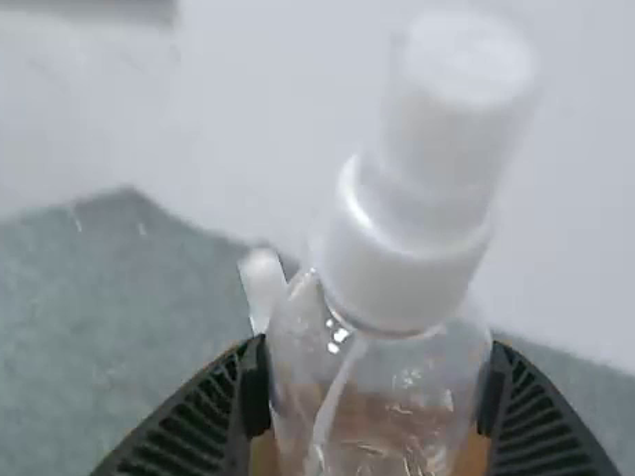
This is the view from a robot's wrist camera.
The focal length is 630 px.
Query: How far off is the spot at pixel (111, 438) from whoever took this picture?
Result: Approx. 0.390 meters
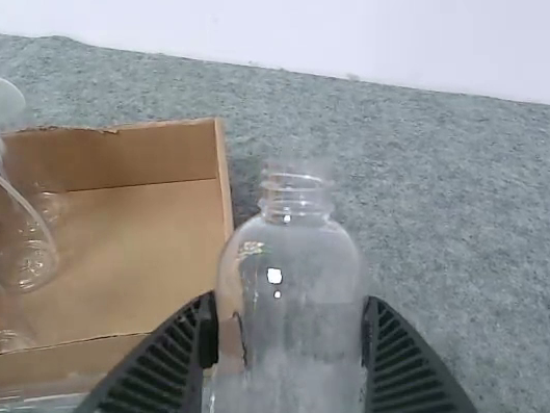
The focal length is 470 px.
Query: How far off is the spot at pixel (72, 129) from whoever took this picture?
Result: Approx. 0.245 meters
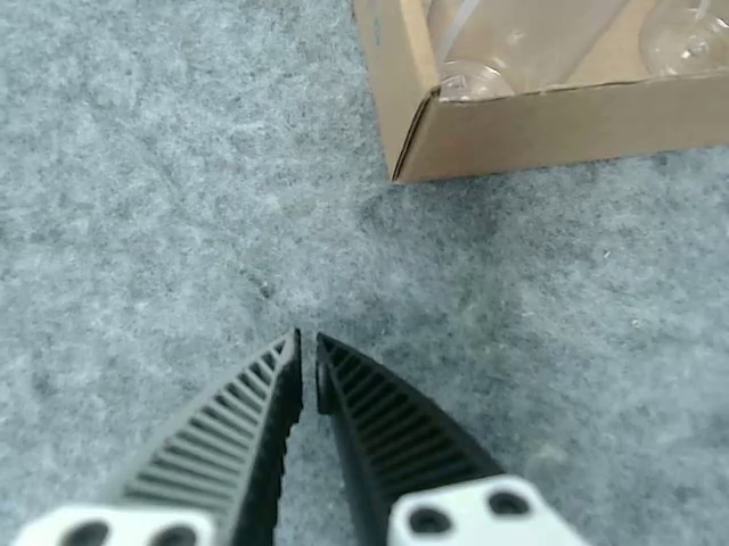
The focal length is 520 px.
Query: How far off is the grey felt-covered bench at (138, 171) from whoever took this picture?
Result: Approx. 0.161 meters
